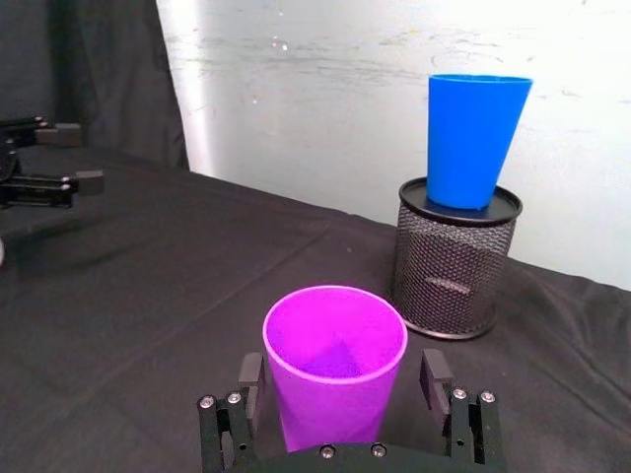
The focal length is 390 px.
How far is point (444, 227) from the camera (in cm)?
25.1
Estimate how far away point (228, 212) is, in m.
0.49
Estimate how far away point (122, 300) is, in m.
0.32
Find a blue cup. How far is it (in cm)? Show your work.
Location: (474, 108)
Opposite edges: (428, 141), (509, 142)
Size in the image = sqrt((509 - 428)^2 + (142 - 141)^2) = 81 px
Actual size: about 5.0 cm
Depth = focal length * actual size / size in the image = 390 * 5.0 / 81 = 24.1 cm
